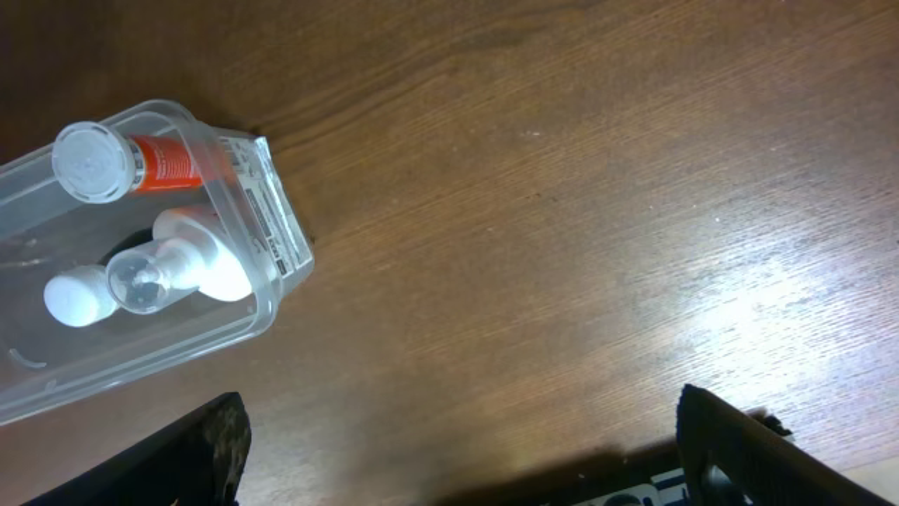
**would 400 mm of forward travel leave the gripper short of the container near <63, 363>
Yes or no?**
no

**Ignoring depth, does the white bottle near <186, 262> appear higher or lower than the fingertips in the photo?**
higher

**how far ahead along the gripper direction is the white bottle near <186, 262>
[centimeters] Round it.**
about 12 cm

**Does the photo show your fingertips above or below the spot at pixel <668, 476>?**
above

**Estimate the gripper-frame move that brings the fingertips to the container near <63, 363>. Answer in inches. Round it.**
13 in to the left, then 7 in down, then 9 in forward

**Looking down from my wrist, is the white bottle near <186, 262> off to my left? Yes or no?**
yes

